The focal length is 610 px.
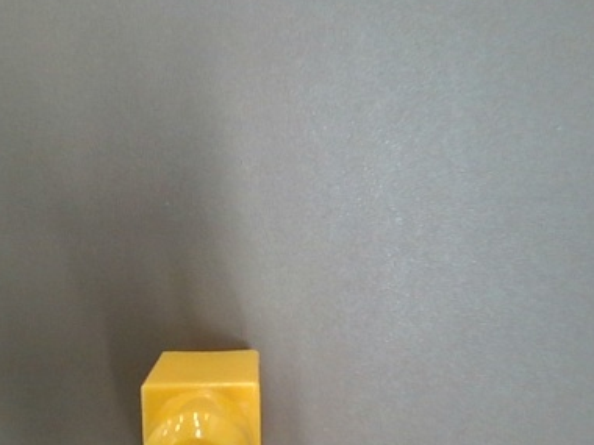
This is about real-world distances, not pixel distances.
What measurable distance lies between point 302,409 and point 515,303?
77mm

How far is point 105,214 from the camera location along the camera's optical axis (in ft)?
0.628

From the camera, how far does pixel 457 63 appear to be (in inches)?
7.83

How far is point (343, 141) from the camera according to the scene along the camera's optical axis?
197mm

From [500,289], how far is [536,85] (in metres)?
0.065

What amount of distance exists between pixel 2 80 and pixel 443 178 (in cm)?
14.3

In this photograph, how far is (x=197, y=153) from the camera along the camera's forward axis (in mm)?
193

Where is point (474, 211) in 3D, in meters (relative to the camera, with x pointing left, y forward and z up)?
(-0.056, 0.200, 0.003)

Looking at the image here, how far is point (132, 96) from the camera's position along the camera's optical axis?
19.1cm

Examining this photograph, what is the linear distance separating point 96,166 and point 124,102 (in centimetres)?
2.2

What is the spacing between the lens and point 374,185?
0.198m

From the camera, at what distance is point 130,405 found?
19.3 centimetres

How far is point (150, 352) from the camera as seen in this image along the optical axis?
0.193 m

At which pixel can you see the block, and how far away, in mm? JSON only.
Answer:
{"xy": [199, 442], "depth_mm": 129}

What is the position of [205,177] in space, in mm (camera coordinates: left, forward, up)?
(29, 193, 14)
